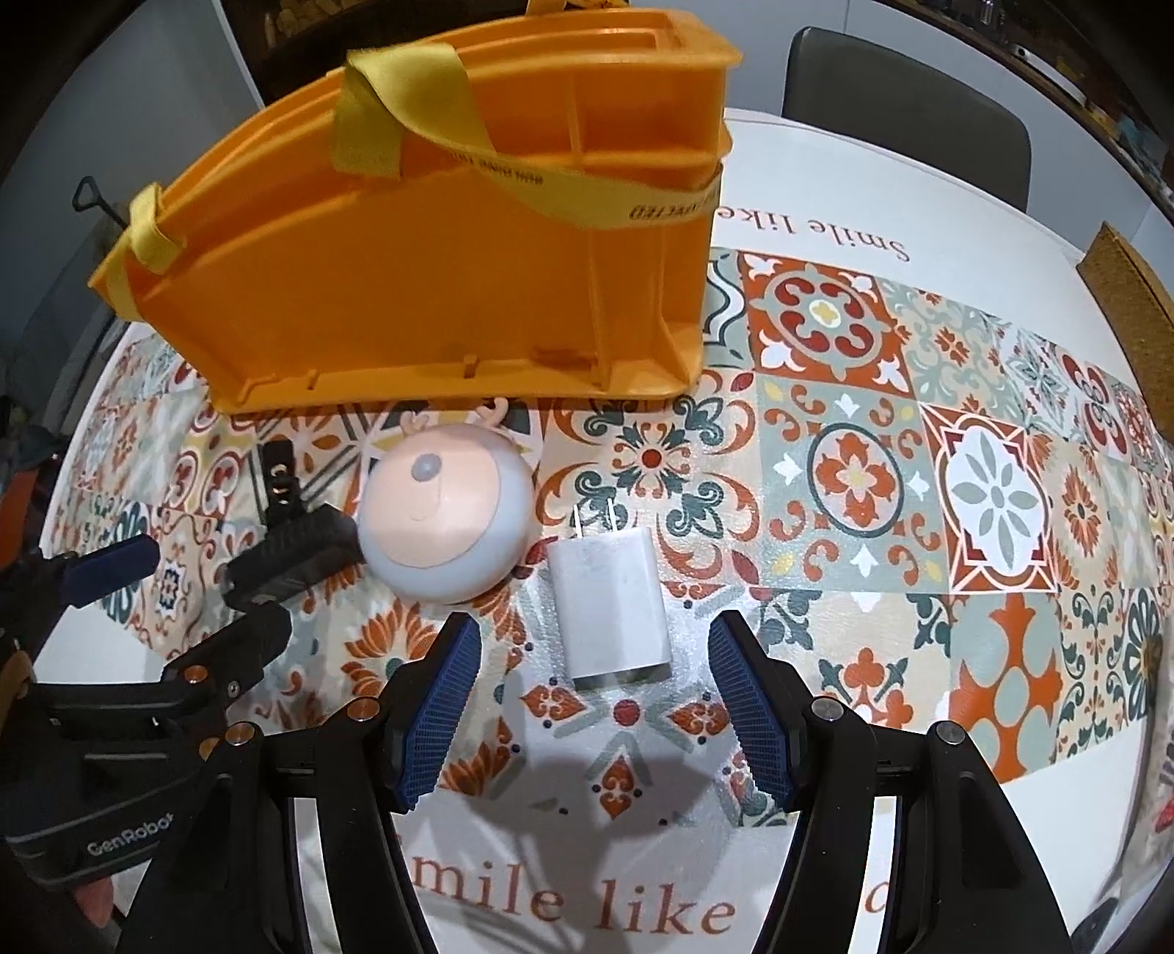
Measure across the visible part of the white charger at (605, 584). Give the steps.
Real span ≈ 4.6 cm
Edge pixels: (597, 534), (620, 671)
Span in pixels = √((620 − 597)² + (671 − 534)²) = 139 px
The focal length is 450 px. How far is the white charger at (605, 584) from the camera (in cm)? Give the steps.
Distance = focal length × real span / span in pixels = 450 × 4.6 / 139 = 14.9 cm
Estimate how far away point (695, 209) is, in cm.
11.3
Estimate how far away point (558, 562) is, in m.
0.149
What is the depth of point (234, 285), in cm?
12.3
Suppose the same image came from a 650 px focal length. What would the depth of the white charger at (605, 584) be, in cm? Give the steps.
Distance = focal length × real span / span in pixels = 650 × 4.6 / 139 = 21.5 cm
